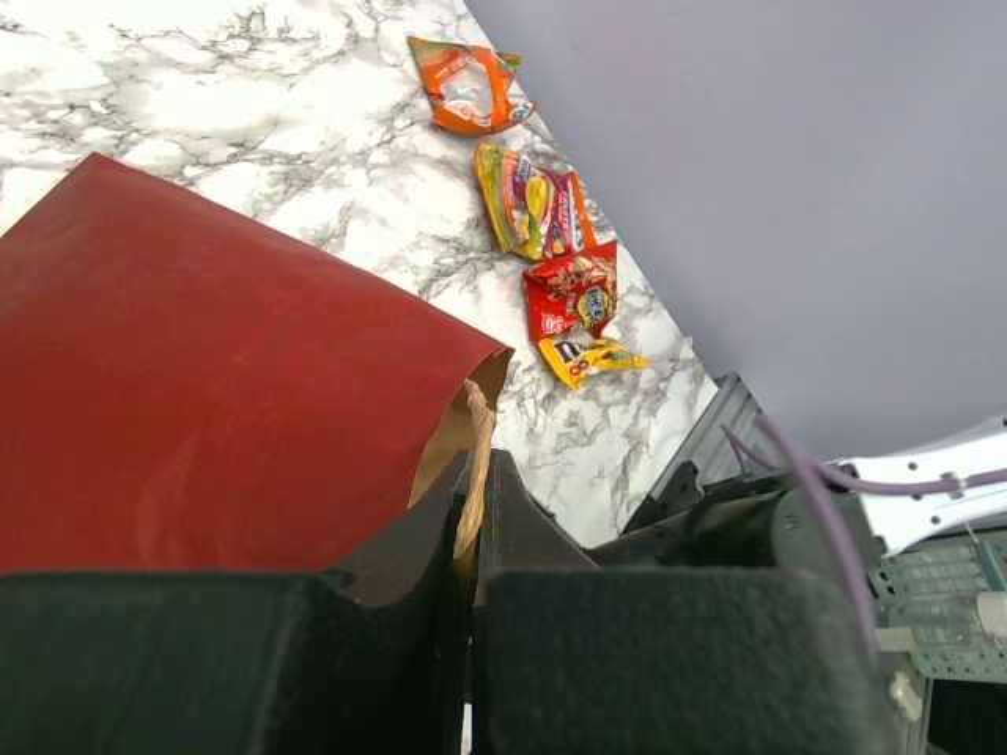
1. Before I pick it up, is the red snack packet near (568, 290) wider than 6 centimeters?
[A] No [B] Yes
[B] Yes
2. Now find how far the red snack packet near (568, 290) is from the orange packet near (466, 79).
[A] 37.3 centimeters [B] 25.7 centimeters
[B] 25.7 centimeters
